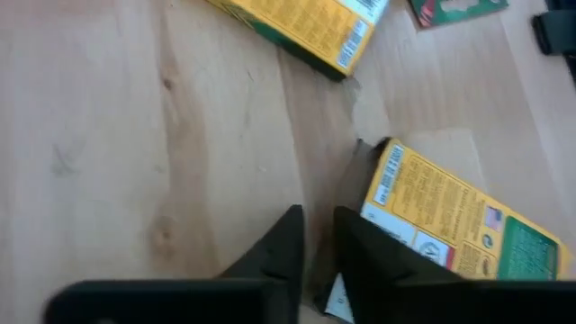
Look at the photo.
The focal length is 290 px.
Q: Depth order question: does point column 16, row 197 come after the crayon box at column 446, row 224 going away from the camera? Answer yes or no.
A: no
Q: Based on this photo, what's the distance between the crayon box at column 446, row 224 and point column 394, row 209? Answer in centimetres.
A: 2.4
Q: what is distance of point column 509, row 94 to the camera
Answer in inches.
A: 6.1
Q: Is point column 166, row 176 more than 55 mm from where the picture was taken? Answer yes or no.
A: yes
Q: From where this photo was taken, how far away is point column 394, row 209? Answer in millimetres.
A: 107
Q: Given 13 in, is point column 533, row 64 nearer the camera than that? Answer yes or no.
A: yes
